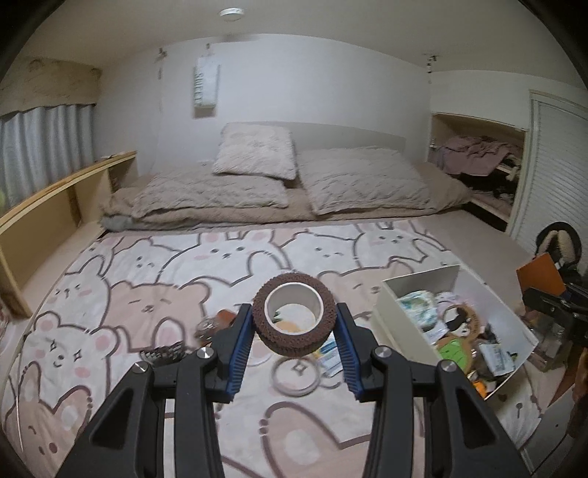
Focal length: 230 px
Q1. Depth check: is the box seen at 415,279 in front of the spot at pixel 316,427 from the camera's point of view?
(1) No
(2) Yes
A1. 1

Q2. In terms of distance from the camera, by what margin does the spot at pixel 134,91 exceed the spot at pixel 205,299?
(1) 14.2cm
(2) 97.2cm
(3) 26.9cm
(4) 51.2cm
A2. 3

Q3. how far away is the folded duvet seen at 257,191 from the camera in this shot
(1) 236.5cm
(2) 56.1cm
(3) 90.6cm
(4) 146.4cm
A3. 3

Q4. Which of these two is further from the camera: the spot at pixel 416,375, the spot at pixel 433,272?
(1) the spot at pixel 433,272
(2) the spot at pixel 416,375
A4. 1

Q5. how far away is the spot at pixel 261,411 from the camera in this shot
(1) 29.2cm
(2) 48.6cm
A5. 1

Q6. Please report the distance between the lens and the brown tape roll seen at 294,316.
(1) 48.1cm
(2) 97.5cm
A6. 1

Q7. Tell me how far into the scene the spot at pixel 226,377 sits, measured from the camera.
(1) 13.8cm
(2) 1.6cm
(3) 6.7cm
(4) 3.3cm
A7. 3

